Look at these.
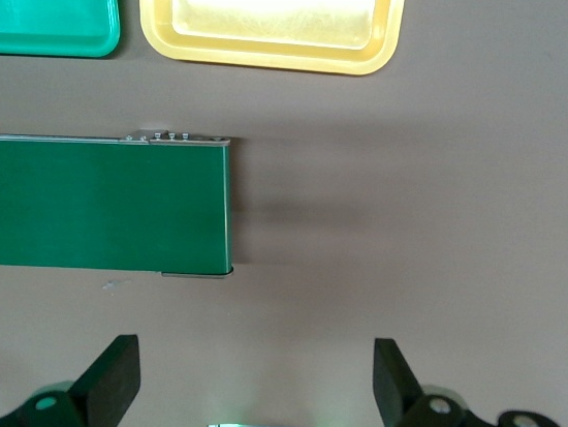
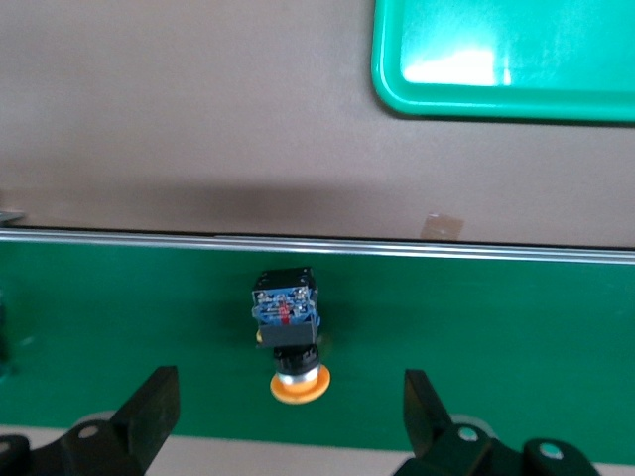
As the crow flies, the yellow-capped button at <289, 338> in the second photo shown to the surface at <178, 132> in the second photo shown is 7.3 in.
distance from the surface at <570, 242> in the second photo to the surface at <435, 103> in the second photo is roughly 6.2 in
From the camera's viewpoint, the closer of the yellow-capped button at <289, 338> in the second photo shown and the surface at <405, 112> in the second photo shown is the yellow-capped button at <289, 338> in the second photo shown.
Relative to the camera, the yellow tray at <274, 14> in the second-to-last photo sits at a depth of 16.6 in.
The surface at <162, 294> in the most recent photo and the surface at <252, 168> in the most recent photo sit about 4.5 in from each other.
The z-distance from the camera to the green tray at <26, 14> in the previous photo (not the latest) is 17.0 in.
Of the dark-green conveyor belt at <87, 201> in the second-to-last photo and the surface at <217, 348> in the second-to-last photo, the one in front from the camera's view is the dark-green conveyor belt at <87, 201> in the second-to-last photo.
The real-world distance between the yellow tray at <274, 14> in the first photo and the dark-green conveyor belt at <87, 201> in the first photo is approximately 11.3 in.
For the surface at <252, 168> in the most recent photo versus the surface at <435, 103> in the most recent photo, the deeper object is the surface at <252, 168> in the most recent photo.
